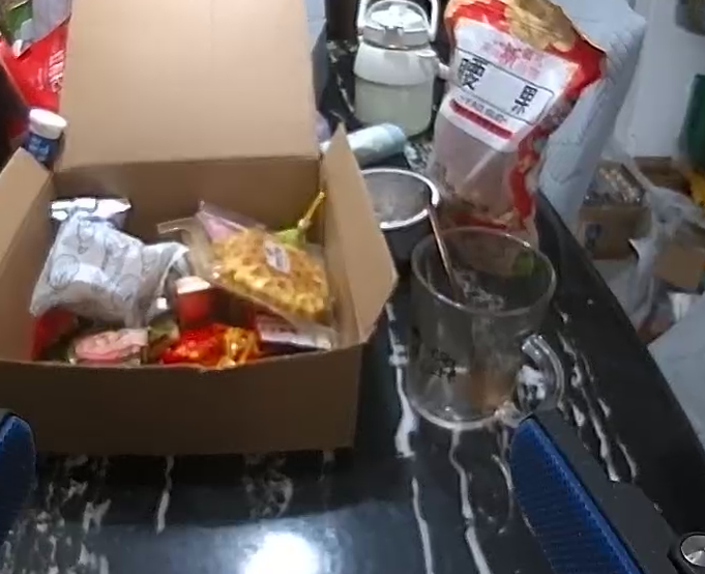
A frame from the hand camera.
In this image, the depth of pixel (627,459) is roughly 39.2 centimetres.
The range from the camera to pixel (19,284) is 41.5 centimetres.
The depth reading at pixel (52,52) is 61.9 centimetres.
